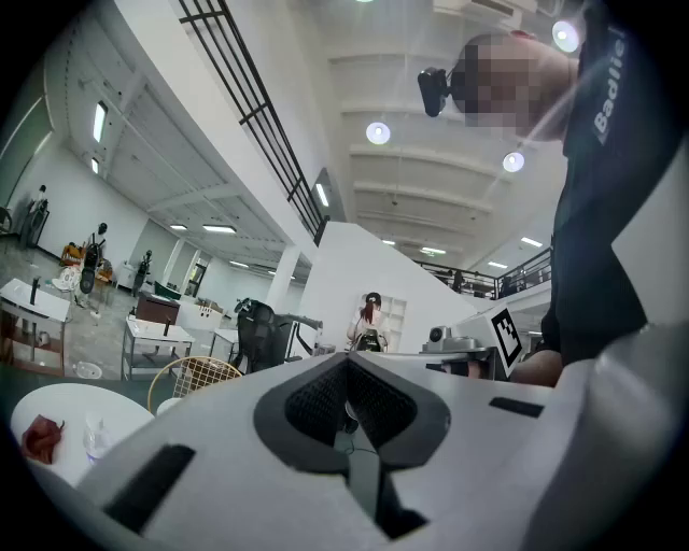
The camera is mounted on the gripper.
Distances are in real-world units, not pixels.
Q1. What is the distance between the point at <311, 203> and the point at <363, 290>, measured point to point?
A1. It comes to 98.9 inches.

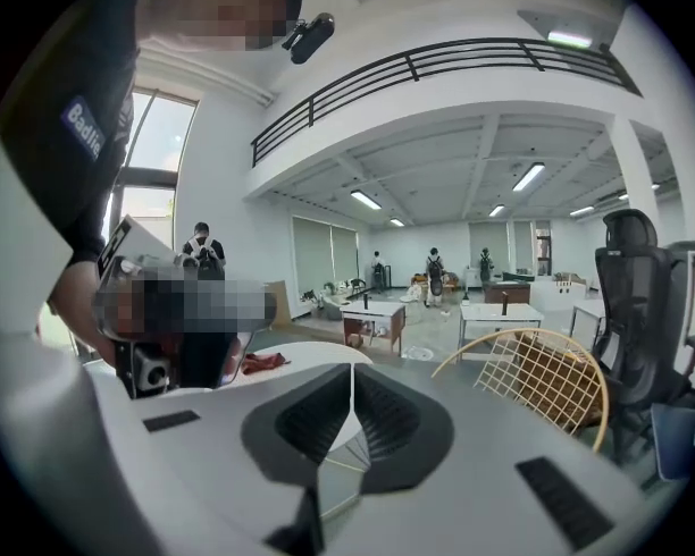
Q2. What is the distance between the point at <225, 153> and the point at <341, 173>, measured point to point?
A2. It comes to 88.7 inches.

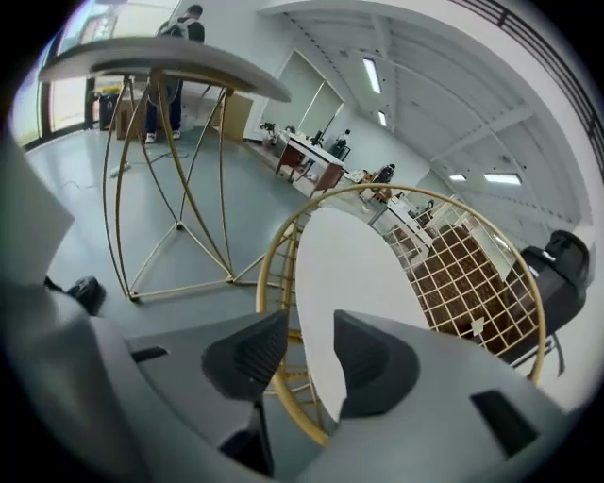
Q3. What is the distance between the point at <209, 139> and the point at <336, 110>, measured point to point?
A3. It comes to 198.6 inches.

